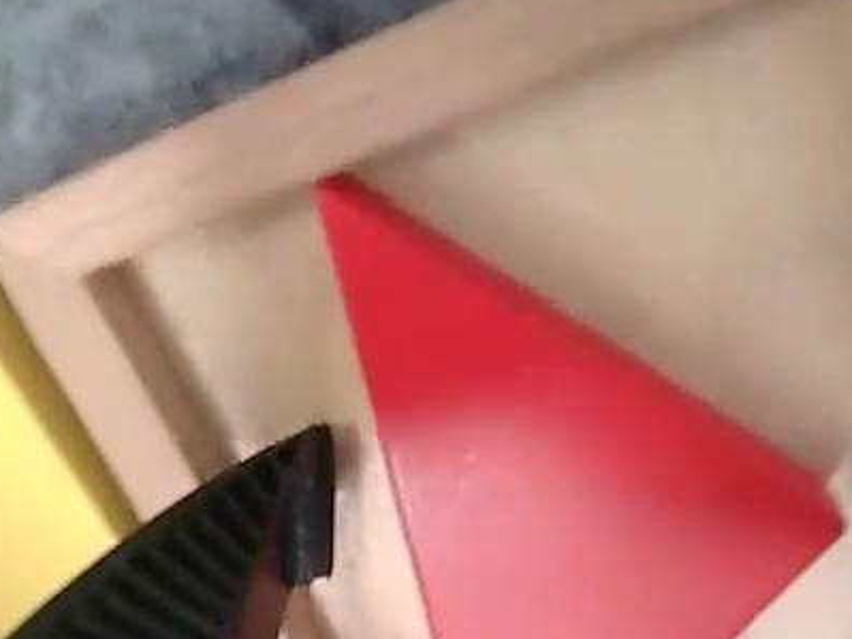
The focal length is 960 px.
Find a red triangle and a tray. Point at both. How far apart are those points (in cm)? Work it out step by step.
Red triangle: pixel (549, 475), depth ≈ 11.1 cm
Tray: pixel (549, 28), depth ≈ 9.3 cm
Difference in the image plane ≈ 4.7 cm
Depth difference = 11.1 - 9.3 = 1.8 cm
Straight-line distance = sqrt(difference in the image plane^2 + depth difference^2) = sqrt(4.7^2 + 1.8^2) = 5.0 cm
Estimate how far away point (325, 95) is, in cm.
9.6
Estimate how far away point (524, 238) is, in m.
0.108
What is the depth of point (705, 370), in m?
0.112
